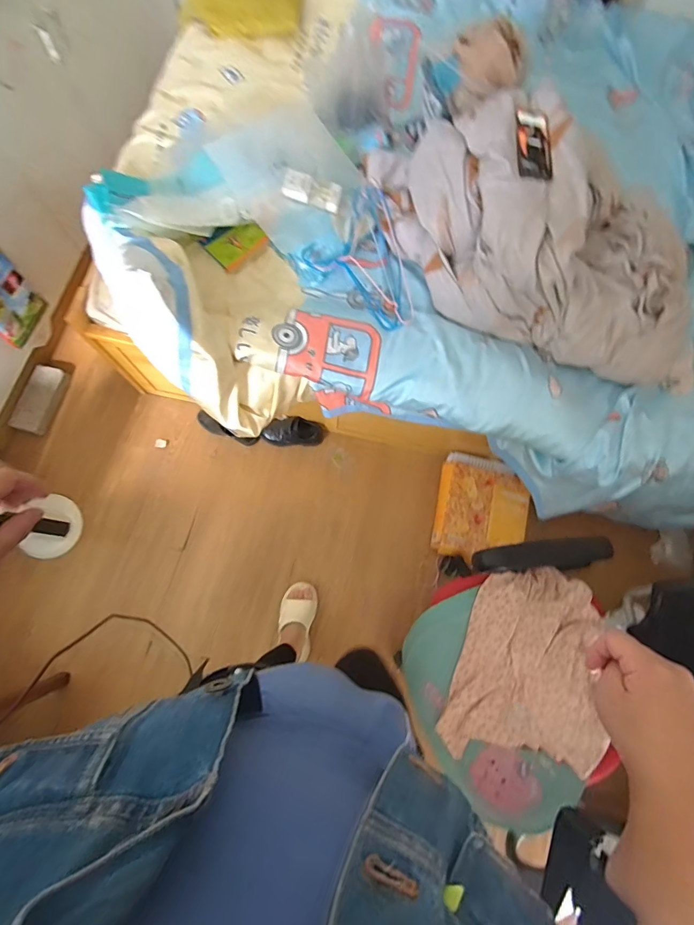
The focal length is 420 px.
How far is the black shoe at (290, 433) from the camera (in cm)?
143.6
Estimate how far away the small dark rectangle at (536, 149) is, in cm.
89.6
